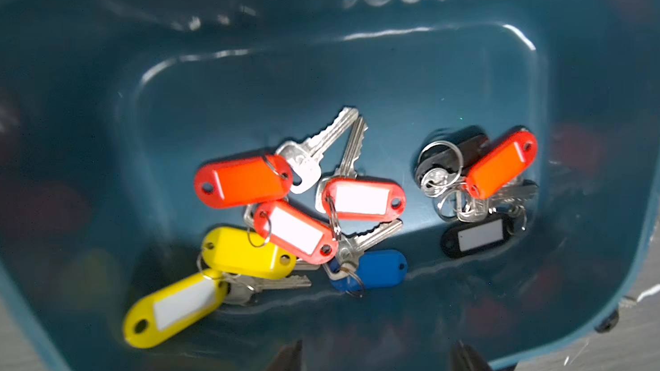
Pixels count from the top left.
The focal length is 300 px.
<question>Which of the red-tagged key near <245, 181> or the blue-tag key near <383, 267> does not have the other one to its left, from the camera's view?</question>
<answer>the red-tagged key</answer>
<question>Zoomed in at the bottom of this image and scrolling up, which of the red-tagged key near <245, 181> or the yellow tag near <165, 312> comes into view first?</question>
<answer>the yellow tag</answer>
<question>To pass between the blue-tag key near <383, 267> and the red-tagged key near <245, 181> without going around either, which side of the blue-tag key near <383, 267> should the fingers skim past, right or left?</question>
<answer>left</answer>
